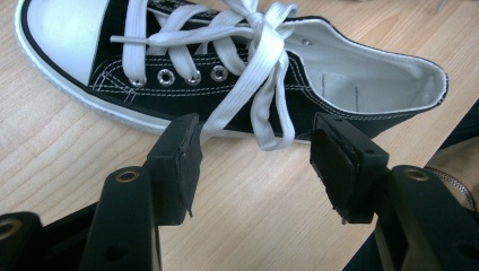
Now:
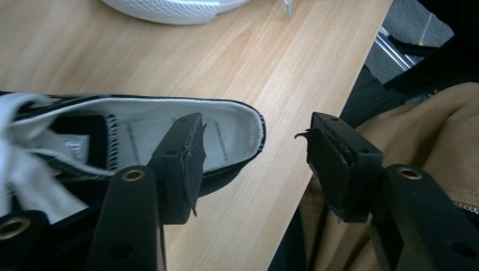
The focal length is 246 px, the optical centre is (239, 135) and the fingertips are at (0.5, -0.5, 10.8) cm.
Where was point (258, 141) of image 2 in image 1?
[438, 95]
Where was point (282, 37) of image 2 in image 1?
[425, 29]
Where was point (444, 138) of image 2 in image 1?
out of view
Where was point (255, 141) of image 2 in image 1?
[434, 95]
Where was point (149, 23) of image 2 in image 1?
out of view
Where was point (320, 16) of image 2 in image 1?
[465, 17]
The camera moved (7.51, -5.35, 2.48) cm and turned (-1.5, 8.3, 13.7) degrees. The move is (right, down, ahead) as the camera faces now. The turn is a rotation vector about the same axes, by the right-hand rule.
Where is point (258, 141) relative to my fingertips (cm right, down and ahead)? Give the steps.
Match in image 1: (438, 95)
Lens distortion: small
Without the rotation = (438, 95) rotated by (1.5, -8.3, -13.7) degrees = (372, 54)
Parallax in x = 372 - 258 = 114 px
Pixels from centre = 372 - 239 = 133 px
Depth = (focal length * move right - pixels from centre * move ahead) / parallax = (246 * 7.51 - 133 * 2.48) / 114 = (1847.46 - 329.84) / 114 = 1517.62 / 114 = 13.3 cm
Right of the camera = (x - centre x) * depth / focal length = (258 - 239) * 13.3 / 246 = 1.0 cm
Down from the camera = (y - centre y) * depth / focal length = (141 - 135) * 13.3 / 246 = 0.3 cm
Offset = (right, down, depth) - fingertips = (1.0, 0.3, 13.3) - (0.5, -0.5, 10.8) = (0.5, 0.8, 2.5) cm
Between the fingers? no
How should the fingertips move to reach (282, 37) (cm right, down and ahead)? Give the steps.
Match in image 1: (425, 29)
Lens distortion: small
Without the rotation = (425, 29) rotated by (1.5, -8.3, -13.7) degrees = (349, -4)
Parallax in x = 349 - 282 = 67 px
Pixels from centre = 349 - 239 = 110 px
Depth = (focal length * move right - pixels from centre * move ahead) / parallax = (246 * 7.51 - 110 * 2.48) / 67 = (1847.46 - 272.8) / 67 = 1574.66 / 67 = 23.5 cm
Right of the camera = (x - centre x) * depth / focal length = (282 - 239) * 23.5 / 246 = 4.1 cm
Down from the camera = (y - centre y) * depth / focal length = (37 - 135) * 23.5 / 246 = -9.4 cm
Offset = (right, down, depth) - fingertips = (4.1, -9.4, 23.5) - (0.5, -0.5, 10.8) = (3.6, -8.9, 12.7) cm
Between the fingers? no
